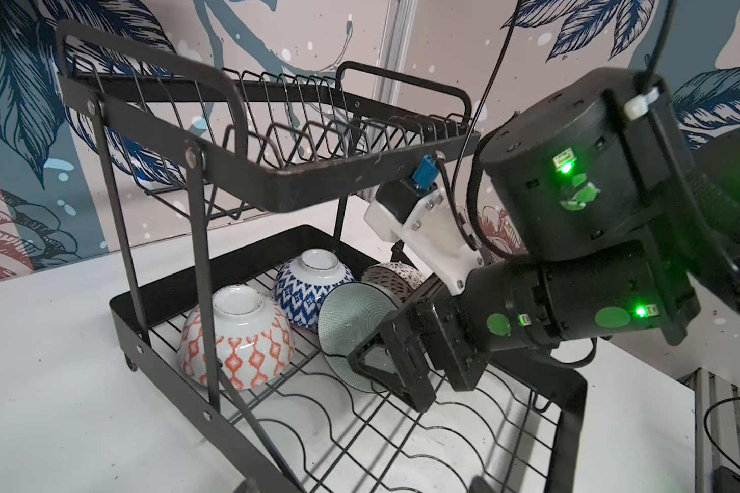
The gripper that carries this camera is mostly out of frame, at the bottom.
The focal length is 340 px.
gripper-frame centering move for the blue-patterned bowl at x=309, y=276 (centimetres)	6.0 to the left / 7.8 down
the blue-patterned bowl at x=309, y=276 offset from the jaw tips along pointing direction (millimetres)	315
